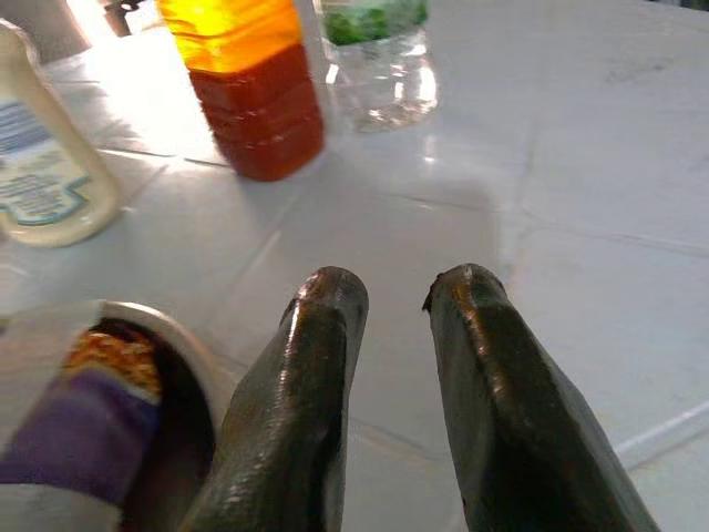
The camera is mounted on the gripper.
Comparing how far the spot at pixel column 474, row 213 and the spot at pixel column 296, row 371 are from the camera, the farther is the spot at pixel column 474, row 213.
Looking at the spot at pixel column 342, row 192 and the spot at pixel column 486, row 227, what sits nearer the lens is the spot at pixel column 486, row 227.
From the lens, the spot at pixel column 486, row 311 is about 7.4 centimeters away.
